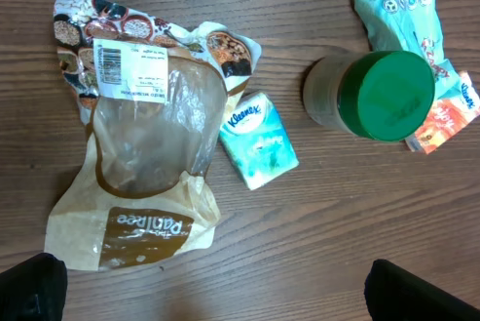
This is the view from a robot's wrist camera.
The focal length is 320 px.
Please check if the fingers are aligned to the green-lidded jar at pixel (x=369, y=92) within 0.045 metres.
No
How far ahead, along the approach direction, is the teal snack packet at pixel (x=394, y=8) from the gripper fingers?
Approx. 23.3 centimetres
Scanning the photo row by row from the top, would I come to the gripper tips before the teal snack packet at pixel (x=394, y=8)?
No
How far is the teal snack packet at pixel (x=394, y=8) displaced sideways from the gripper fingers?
Right 15.8 centimetres
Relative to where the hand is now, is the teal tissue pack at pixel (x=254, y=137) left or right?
Right
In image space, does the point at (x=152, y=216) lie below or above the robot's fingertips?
Above
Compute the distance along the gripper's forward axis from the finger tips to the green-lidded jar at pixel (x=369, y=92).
Approx. 15.3 centimetres
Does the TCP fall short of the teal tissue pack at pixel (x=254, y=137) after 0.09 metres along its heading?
Yes
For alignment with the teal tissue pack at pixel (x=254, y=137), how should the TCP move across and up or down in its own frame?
Right 3.5 centimetres, down 3.0 centimetres
